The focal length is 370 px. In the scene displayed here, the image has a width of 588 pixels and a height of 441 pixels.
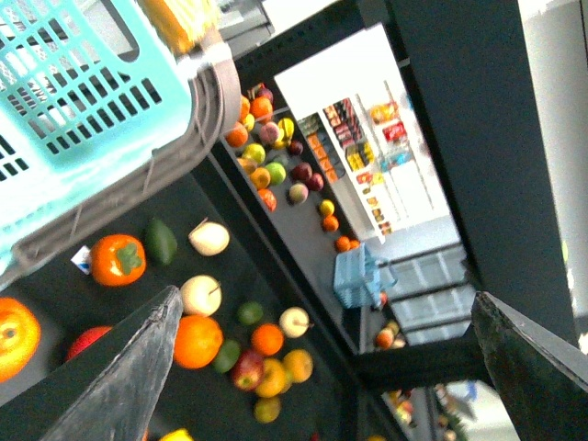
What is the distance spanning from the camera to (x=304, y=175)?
1.617m

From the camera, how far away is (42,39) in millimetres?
364

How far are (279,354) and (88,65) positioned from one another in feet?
2.853

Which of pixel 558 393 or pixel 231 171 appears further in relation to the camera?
pixel 231 171

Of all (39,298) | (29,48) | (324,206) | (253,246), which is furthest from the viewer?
(324,206)

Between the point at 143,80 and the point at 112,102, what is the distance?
0.285 ft

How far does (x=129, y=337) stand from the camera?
0.076 meters

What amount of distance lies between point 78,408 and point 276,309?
1074 millimetres

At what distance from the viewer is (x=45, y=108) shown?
0.375 metres

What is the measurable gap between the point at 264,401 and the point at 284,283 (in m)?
0.346

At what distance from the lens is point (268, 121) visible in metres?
1.427

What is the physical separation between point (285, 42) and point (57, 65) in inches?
18.90

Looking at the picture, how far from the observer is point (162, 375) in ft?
0.300

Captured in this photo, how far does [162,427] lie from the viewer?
2.021 feet

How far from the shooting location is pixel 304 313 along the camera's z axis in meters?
1.095

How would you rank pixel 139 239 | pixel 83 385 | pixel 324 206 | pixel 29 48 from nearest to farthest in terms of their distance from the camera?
1. pixel 83 385
2. pixel 29 48
3. pixel 139 239
4. pixel 324 206

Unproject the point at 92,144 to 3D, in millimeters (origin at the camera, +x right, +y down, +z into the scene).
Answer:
(-202, -80, 366)

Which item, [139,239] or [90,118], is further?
[139,239]

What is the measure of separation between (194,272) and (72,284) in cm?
28.6

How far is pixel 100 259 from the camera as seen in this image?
22.37 inches

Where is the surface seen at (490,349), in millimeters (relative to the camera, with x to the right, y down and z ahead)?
(50, 32, 92)

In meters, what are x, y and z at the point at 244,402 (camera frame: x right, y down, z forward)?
(-0.110, 0.405, 0.830)
